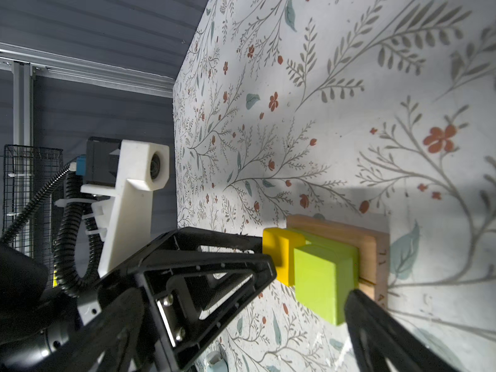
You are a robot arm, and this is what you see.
Horizontally, the lime-green cube at (326,279) falls on this side of the gripper in the photo: right
As viewed by the camera, the gripper fingers sit, relative to the yellow cube at (280,241), on the left.
